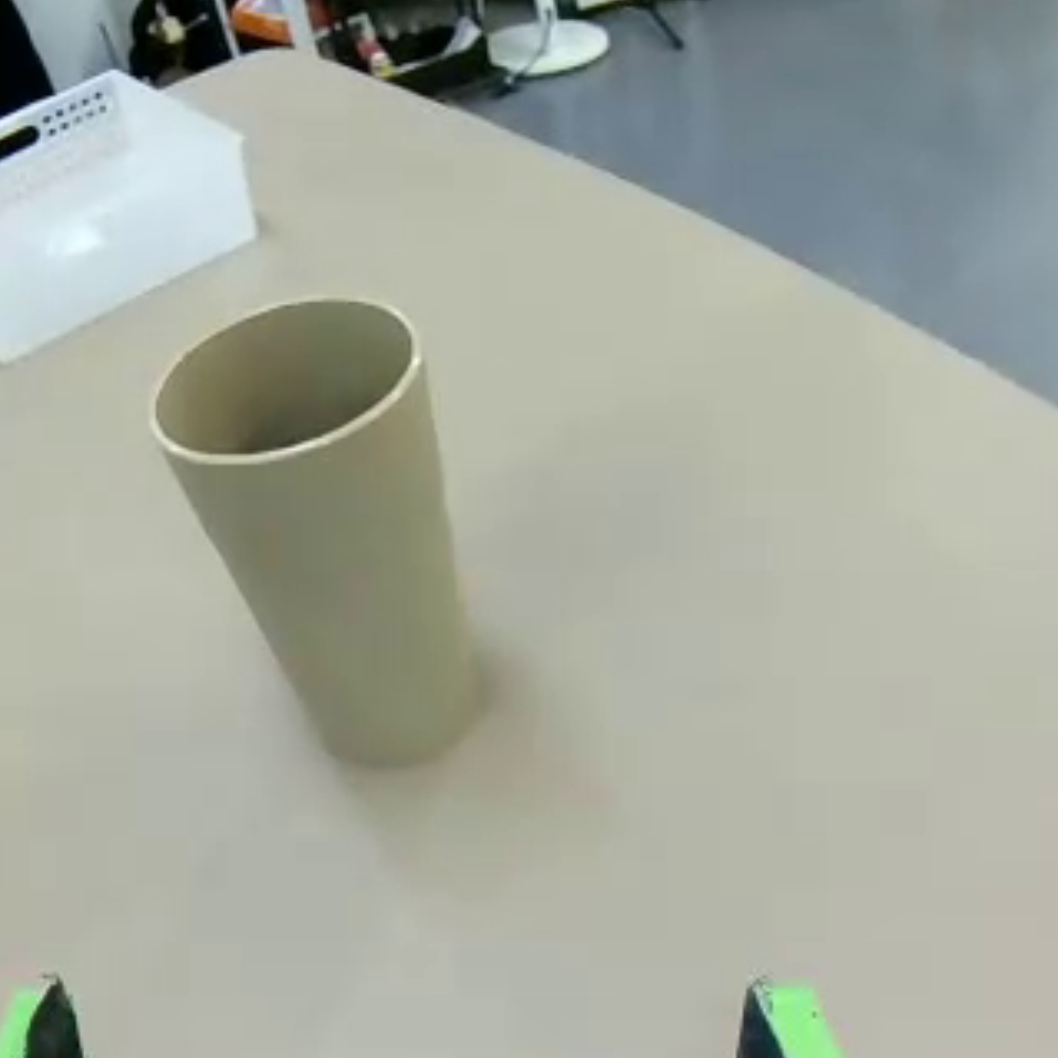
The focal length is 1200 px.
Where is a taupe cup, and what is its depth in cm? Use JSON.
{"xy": [323, 499], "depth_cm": 34.6}
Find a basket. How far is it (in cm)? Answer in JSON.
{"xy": [124, 210], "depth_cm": 70.5}
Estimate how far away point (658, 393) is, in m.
0.565
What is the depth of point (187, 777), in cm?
46.4
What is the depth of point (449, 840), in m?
0.418
